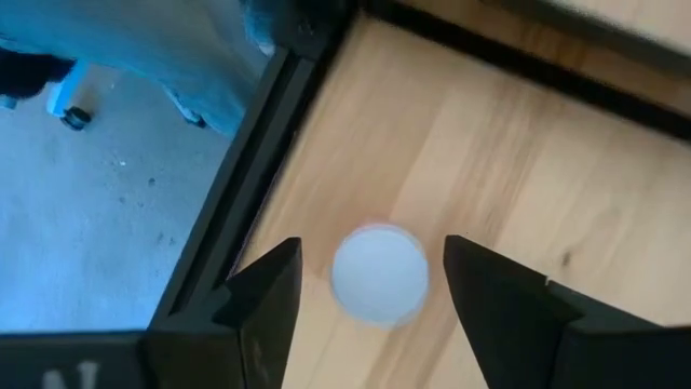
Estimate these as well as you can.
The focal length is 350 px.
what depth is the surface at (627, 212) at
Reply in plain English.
Seen from the camera, the surface at (627, 212) lies at a depth of 5.7 inches.
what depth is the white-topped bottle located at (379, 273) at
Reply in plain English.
Seen from the camera, the white-topped bottle located at (379, 273) lies at a depth of 3.6 inches.
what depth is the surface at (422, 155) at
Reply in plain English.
Seen from the camera, the surface at (422, 155) lies at a depth of 6.0 inches.
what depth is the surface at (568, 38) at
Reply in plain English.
Seen from the camera, the surface at (568, 38) lies at a depth of 5.1 inches.
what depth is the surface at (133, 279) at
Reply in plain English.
Seen from the camera, the surface at (133, 279) lies at a depth of 39.3 inches.
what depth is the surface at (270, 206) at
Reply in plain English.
Seen from the camera, the surface at (270, 206) lies at a depth of 6.2 inches.
